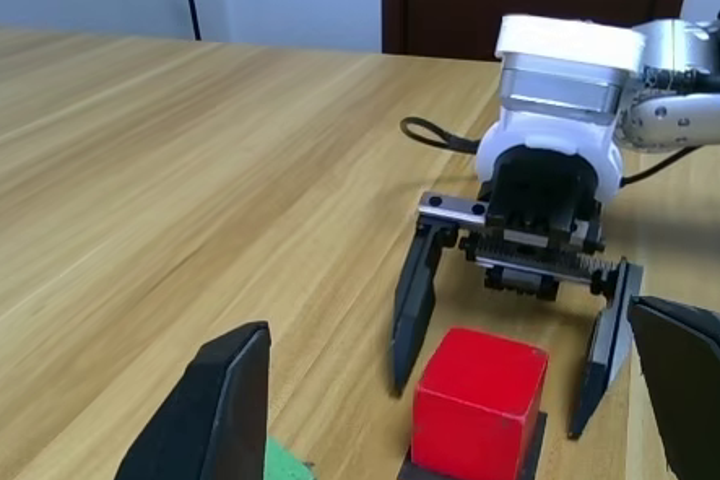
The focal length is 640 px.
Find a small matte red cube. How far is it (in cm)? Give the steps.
Location: (478, 392)
Opposite edges: (455, 478), (497, 337)
Size in the image = √((497 - 455)² + (478 - 337)²) = 147 px
Physical size ≈ 5.4 cm
Distance from the camera = focal length × physical size / size in the image = 640 × 5.4 / 147 = 23.5 cm
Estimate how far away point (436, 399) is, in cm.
22.2
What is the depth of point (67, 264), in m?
0.36
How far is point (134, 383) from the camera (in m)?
0.28
